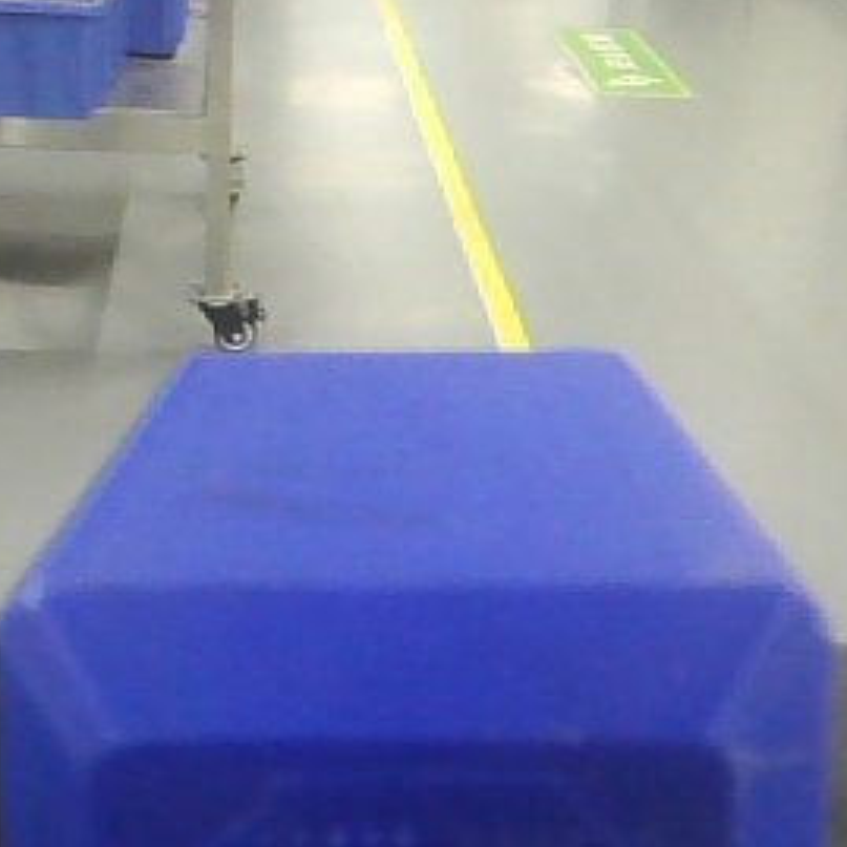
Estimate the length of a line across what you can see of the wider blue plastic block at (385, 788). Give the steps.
Real span ≈ 4.3 cm
Opposite edges: (1, 788), (823, 788)
Apparent span = 823 - 1 = 822 px
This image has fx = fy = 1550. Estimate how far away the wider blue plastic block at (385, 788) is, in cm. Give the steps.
Depth = focal length × real span / apparent span = 1550 × 4.3 / 822 = 8.1 cm
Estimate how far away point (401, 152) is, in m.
3.409
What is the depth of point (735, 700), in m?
0.076
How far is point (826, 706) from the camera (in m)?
0.083
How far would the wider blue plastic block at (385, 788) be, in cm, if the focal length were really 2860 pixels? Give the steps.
Depth = focal length × real span / apparent span = 2860 × 4.3 / 822 = 15.0 cm
